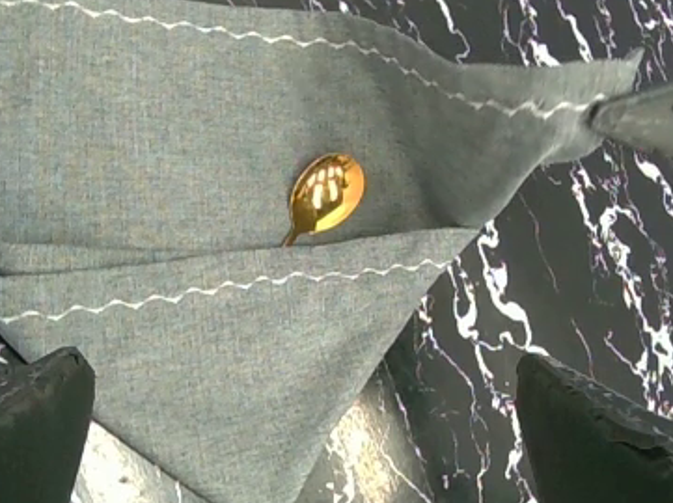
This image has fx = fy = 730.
What's the approach distance from the fingertips to the grey napkin at (x=114, y=140)? A rough figure will do. Answer in a sentence.

It's 0.24 m.

The grey napkin at (x=114, y=140) sits on which side of the fingers, left or right? Answer in a sentence.

I'm going with left.

What's the approach distance from the fingertips to the gold spoon at (x=329, y=190)? A rough figure will do. Answer in a sentence.

The gold spoon at (x=329, y=190) is 0.25 m ahead.

